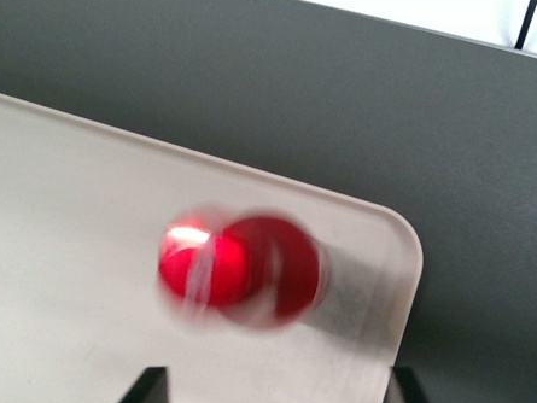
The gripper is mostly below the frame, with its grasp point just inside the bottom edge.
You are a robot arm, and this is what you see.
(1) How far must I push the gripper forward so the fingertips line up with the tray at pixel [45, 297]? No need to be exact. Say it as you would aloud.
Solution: seventeen centimetres
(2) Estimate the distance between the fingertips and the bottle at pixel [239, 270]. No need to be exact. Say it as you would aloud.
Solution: four centimetres
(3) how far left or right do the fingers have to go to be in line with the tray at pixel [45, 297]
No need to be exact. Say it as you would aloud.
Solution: seventeen centimetres left
